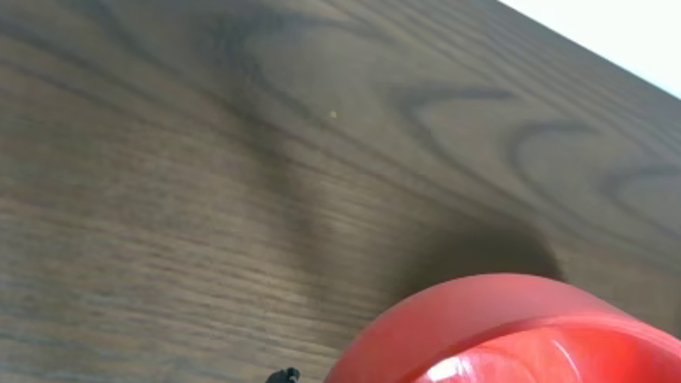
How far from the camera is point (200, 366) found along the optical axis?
263 mm

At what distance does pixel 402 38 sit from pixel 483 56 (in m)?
0.068

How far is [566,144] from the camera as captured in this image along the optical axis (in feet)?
1.378

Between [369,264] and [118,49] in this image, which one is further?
[369,264]

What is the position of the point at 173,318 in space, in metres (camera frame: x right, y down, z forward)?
(-0.079, 0.060, 0.261)

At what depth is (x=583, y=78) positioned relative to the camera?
442 millimetres

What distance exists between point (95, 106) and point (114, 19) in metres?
0.044

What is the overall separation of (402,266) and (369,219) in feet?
0.113

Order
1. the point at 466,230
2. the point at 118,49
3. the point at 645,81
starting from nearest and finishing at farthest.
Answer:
the point at 118,49 → the point at 466,230 → the point at 645,81

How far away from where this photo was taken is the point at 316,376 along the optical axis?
0.293 metres

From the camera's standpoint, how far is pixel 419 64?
36.0 centimetres

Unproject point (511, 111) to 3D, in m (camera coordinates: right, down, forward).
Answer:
(0.118, -0.056, 0.396)

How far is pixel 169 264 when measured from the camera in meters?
0.264

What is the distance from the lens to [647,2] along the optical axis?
0.390 meters

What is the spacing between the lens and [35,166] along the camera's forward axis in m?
0.242

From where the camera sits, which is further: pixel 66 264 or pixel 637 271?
pixel 637 271

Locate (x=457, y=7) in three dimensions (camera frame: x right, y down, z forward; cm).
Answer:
(7.9, -12.4, 38.4)

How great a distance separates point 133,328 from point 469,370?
195 mm

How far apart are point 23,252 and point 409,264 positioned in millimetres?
203

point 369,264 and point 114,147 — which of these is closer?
point 114,147

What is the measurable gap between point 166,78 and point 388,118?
13.3 cm

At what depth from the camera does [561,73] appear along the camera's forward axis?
428 millimetres

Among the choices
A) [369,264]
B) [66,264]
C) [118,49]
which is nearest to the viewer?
[66,264]
